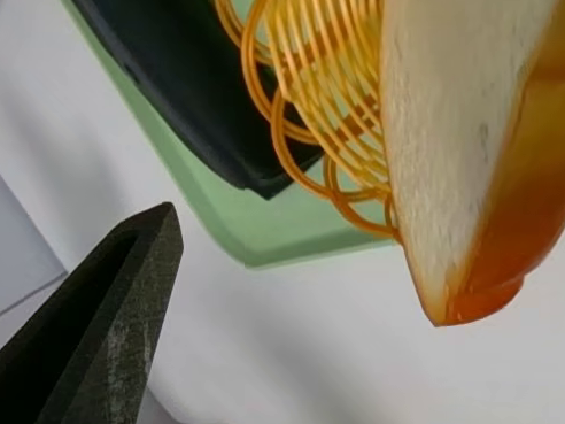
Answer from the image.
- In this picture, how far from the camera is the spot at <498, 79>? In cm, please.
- ~12.1 centimetres.
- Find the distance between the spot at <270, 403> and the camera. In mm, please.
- ~575 millimetres.
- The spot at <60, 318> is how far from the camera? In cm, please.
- ~9.5 centimetres.
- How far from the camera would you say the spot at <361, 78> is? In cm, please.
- ~25.3 centimetres.
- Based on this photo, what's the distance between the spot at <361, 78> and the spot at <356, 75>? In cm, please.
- ~0.2 centimetres.
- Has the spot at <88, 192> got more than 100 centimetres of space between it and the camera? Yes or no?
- No.
